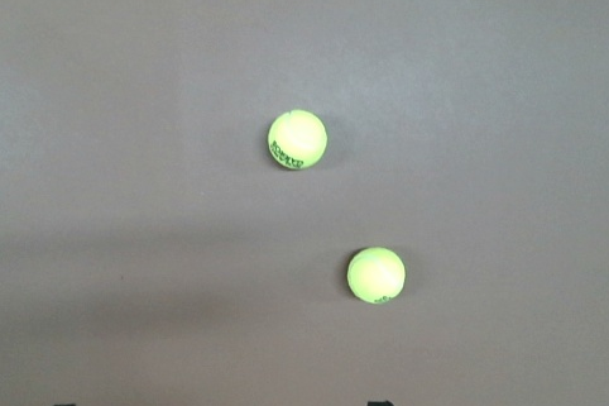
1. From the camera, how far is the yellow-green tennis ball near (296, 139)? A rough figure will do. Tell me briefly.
The depth of the yellow-green tennis ball near (296, 139) is 55cm.
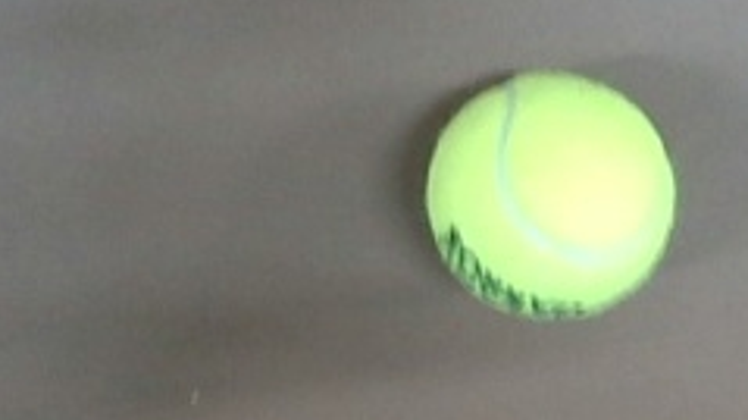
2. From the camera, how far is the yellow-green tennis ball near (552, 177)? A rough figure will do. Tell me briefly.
The depth of the yellow-green tennis ball near (552, 177) is 31cm.
